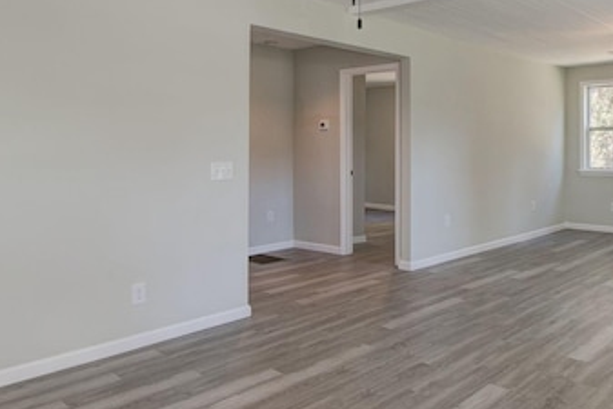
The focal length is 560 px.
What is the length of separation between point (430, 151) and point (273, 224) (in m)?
2.33

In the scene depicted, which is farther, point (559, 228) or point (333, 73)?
point (559, 228)

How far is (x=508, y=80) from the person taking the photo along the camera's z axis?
6845mm

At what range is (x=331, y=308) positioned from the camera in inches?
178

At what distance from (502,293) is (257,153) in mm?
3562

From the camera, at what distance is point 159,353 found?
373 centimetres

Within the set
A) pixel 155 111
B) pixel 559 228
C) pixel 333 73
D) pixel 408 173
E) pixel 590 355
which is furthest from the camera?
pixel 559 228

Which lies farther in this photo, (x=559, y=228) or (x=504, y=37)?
(x=559, y=228)

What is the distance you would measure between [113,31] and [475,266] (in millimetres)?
4065

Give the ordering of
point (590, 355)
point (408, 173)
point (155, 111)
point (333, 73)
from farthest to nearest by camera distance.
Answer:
point (333, 73) → point (408, 173) → point (155, 111) → point (590, 355)

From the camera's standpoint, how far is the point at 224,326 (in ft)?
13.8

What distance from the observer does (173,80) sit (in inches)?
153

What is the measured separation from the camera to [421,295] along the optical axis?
476 cm

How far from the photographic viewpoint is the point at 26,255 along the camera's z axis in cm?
341

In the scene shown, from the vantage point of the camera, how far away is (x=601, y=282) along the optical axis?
16.1 ft

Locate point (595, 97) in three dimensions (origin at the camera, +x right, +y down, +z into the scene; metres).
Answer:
(4.38, -1.62, 7.76)

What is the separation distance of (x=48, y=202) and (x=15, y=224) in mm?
195

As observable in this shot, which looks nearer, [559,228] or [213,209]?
[213,209]

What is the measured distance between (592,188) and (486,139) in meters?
2.49

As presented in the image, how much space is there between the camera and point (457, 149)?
20.2 ft

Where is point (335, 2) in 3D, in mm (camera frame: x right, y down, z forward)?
(264, -1716, 4672)

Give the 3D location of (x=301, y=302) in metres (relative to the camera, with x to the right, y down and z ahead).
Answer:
(-0.01, 0.81, 4.72)

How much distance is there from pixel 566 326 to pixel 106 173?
3239mm
